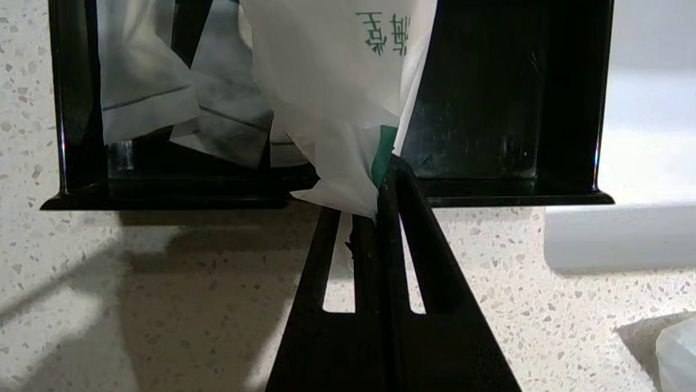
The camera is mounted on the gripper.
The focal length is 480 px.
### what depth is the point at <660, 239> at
I'd say 32.3 centimetres.

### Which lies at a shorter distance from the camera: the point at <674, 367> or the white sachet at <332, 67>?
Closer: the white sachet at <332, 67>

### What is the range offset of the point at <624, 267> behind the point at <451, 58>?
I'd say 5.5 centimetres.

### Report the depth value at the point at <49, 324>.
Maybe 21.9 centimetres.

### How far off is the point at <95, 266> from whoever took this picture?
Estimated at 21.8 centimetres.

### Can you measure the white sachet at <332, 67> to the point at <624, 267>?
My estimate is 24.0 centimetres.

